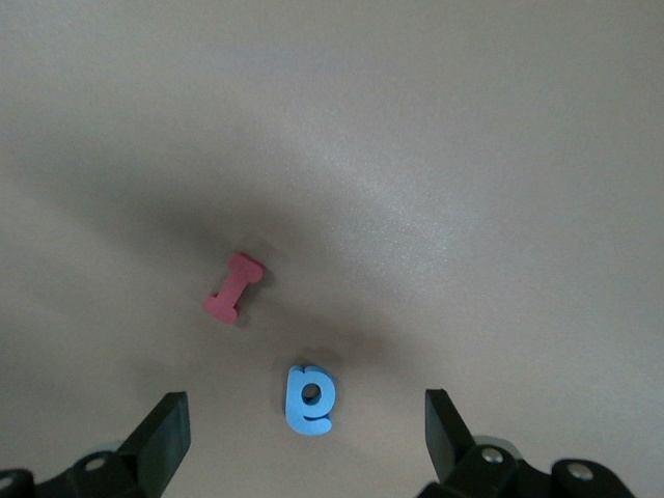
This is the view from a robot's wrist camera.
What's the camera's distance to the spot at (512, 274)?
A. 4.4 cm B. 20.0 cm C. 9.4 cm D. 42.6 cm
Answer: B.
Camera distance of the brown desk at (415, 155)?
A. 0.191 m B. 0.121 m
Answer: A.
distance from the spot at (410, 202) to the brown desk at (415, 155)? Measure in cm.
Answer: 2.3 cm
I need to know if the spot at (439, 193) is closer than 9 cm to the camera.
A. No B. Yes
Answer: A.
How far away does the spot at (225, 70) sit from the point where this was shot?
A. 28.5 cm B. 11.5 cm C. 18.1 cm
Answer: C.
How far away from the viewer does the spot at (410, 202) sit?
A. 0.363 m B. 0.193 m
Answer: B.
